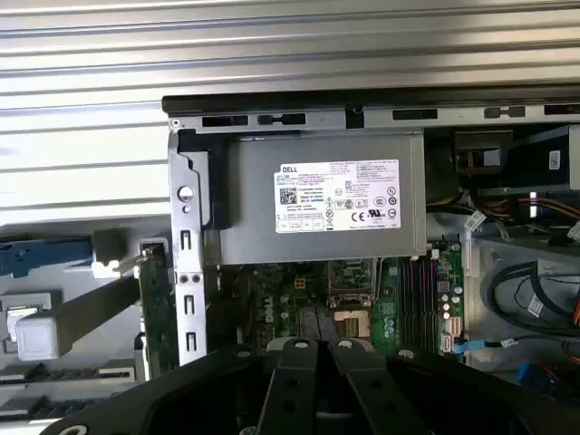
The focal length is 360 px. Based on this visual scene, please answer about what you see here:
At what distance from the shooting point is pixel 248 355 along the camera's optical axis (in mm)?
110

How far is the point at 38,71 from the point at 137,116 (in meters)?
0.113

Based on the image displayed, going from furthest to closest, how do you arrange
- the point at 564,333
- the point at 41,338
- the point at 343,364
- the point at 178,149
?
the point at 564,333 > the point at 41,338 > the point at 178,149 > the point at 343,364

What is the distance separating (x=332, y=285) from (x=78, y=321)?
0.225 m

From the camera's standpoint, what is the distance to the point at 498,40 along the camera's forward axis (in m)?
0.370

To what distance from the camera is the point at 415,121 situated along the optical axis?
21.2 centimetres

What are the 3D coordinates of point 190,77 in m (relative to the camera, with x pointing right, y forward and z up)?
(-0.104, 0.370, 0.150)

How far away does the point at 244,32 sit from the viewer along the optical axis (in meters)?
0.368

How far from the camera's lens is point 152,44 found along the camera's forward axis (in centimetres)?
36.9

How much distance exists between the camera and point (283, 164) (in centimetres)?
22.1

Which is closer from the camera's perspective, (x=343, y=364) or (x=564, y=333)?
(x=343, y=364)

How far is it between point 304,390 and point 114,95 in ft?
1.250

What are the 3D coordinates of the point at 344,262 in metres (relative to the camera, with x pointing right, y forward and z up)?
(0.056, 0.368, -0.042)

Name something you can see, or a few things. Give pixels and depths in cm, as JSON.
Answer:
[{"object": "metal bracket", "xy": [189, 313], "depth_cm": 20.9}]

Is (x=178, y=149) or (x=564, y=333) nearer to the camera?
(x=178, y=149)

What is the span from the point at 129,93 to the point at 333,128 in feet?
0.863

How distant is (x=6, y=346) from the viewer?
0.366 m

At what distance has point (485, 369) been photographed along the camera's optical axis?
1.273ft
